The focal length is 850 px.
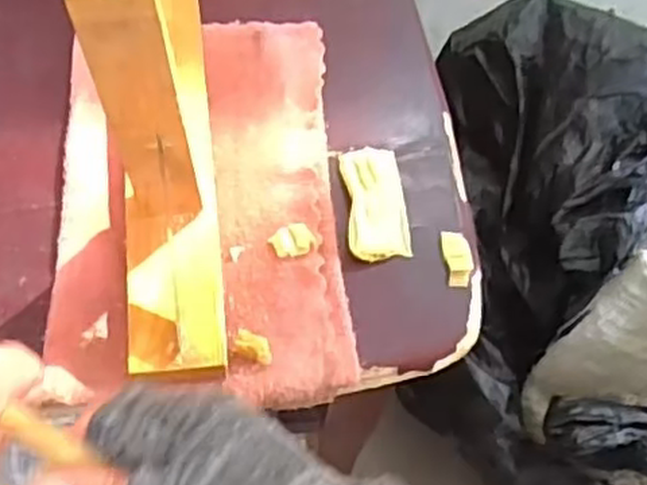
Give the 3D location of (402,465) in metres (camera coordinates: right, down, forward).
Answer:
(0.082, 0.234, 0.891)

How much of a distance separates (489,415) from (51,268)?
39.5cm

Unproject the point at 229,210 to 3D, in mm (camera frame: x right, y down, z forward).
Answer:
(-51, -17, 455)

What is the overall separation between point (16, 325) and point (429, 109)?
0.259 m

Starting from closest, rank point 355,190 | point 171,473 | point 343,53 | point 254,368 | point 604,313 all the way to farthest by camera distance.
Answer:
1. point 171,473
2. point 254,368
3. point 355,190
4. point 343,53
5. point 604,313

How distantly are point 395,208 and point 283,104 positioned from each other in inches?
3.64

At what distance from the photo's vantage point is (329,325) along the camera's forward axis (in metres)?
0.426

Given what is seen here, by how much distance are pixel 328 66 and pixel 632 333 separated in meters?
0.339

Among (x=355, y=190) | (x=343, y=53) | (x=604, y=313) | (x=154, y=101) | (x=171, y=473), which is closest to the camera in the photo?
(x=171, y=473)

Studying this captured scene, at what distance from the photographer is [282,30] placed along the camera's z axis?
519 mm

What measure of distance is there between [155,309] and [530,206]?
38.6 cm

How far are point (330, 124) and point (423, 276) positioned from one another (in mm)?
106

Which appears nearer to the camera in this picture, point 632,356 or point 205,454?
point 205,454

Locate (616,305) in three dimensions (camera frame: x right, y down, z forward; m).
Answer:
(0.228, 0.049, 0.668)

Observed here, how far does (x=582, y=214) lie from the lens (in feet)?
2.203

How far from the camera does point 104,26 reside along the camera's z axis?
30.7 centimetres

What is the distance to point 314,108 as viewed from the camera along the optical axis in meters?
0.488

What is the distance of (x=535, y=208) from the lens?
2.258 ft

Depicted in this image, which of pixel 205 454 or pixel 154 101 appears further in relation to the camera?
pixel 154 101

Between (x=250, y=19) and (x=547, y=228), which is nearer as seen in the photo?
(x=250, y=19)

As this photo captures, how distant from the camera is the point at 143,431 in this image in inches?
9.96

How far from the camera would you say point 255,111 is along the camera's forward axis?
486mm

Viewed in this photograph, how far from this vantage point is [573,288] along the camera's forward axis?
26.65 inches
